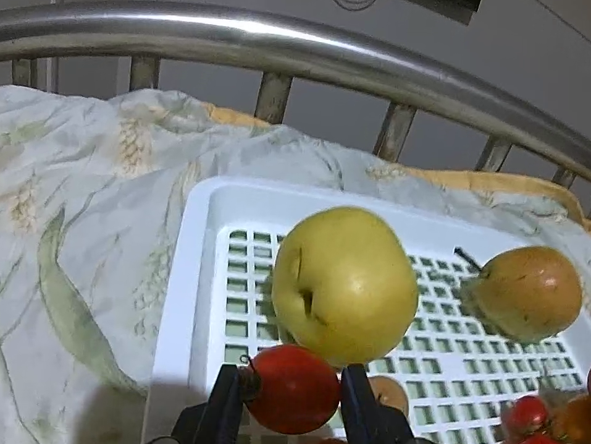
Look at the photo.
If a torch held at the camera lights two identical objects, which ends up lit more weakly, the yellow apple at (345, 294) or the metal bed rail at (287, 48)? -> the metal bed rail
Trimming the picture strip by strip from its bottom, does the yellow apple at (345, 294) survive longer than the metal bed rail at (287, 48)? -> no
